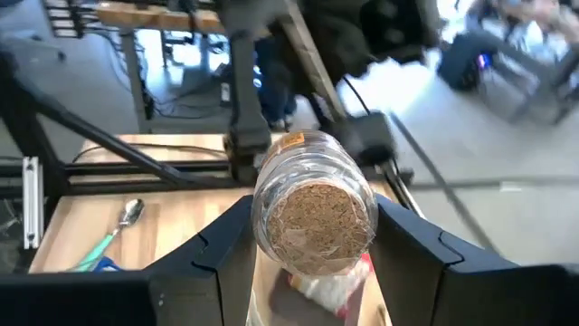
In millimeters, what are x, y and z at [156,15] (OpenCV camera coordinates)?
(-609, -671, 1352)

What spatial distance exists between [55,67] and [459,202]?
10.565ft

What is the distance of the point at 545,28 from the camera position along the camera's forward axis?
2.901m

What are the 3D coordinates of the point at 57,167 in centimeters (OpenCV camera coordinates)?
(-42.0, 1.2, 53.1)

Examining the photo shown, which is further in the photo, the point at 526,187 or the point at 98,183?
the point at 526,187

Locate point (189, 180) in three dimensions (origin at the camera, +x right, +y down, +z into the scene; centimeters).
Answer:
(-20.6, 4.2, 61.9)

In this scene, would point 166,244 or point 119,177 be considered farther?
point 119,177

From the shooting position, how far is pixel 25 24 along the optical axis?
101.81 inches

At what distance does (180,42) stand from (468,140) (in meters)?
2.657

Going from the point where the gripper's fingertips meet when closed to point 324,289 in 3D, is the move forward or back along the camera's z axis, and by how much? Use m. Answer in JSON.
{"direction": "forward", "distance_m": 0.361}

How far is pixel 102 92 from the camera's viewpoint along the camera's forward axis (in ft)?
7.158

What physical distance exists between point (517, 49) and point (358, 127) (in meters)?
3.767

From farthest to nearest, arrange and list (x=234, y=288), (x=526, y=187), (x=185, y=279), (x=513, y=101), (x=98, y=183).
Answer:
(x=513, y=101) → (x=526, y=187) → (x=98, y=183) → (x=234, y=288) → (x=185, y=279)

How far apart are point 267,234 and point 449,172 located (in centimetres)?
249.7

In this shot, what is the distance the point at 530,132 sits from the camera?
114.26 inches

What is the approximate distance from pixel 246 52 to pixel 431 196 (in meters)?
1.892

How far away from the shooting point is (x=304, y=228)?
0.268 ft

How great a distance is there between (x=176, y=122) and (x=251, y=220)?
6.469 ft

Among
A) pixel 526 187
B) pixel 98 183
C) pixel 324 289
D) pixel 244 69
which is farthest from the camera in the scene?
pixel 526 187

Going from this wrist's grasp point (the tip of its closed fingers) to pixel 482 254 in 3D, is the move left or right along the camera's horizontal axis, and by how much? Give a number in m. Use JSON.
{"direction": "right", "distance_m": 0.032}

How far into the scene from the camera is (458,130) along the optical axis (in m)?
2.724

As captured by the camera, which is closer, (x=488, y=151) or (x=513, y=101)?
(x=488, y=151)

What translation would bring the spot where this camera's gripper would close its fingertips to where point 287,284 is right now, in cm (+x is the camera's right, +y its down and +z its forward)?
(-1.1, 20.0, 40.6)

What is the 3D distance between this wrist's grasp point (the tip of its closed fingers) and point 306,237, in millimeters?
27

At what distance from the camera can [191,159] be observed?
2.300 feet

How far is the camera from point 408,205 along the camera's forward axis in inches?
27.49

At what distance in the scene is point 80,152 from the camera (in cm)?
65.7
